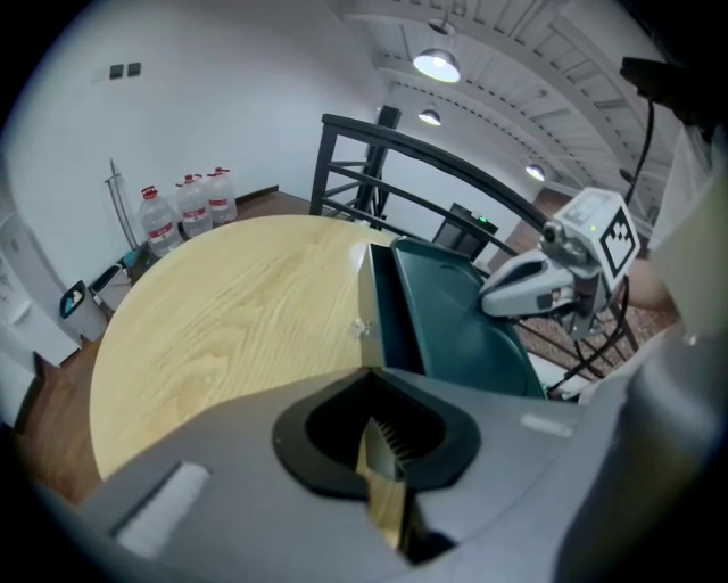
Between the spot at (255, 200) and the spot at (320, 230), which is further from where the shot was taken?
spot at (255, 200)
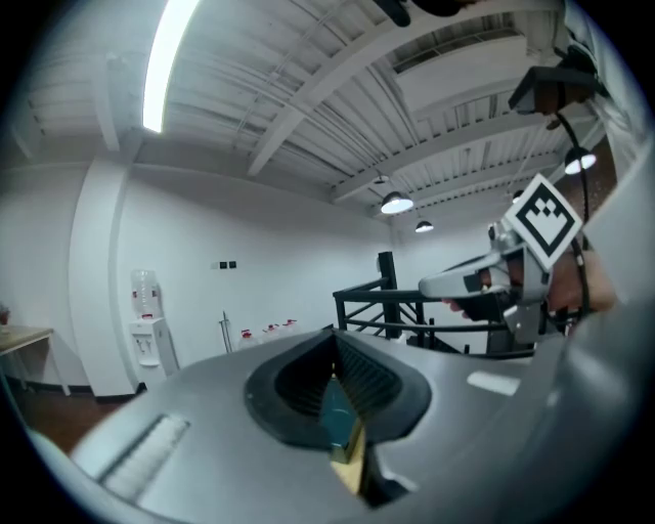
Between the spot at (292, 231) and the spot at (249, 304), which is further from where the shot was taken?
spot at (292, 231)
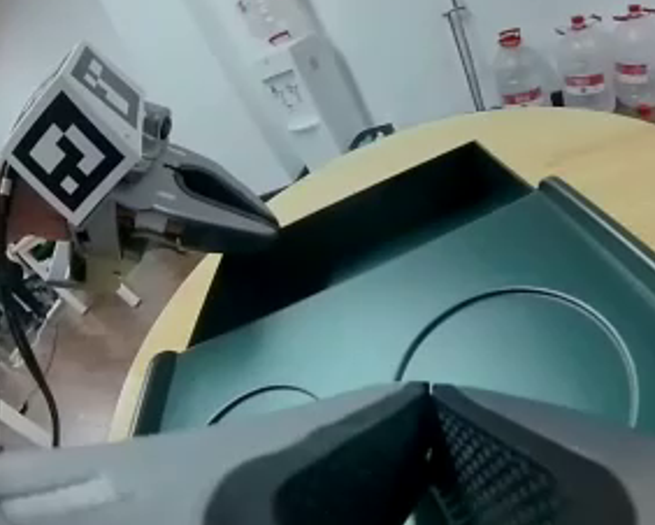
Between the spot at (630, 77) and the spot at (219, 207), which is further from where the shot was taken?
spot at (630, 77)
